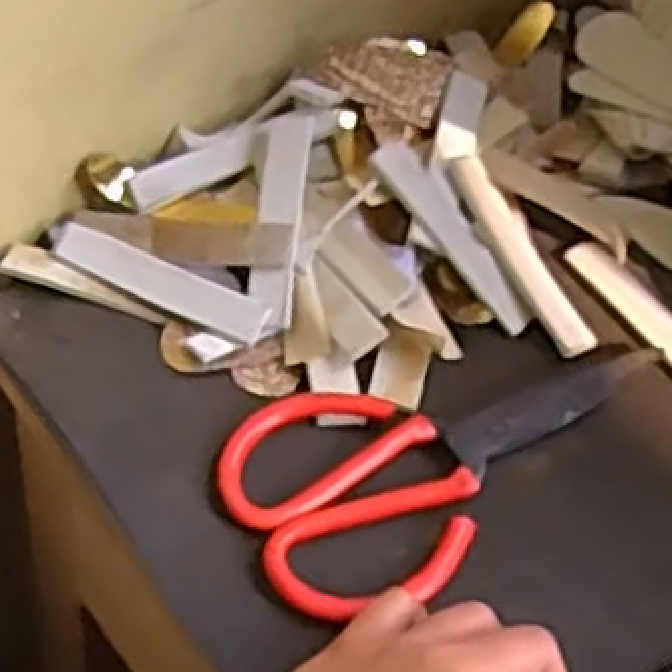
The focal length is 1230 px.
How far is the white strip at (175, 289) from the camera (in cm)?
56.4
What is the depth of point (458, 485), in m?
0.504
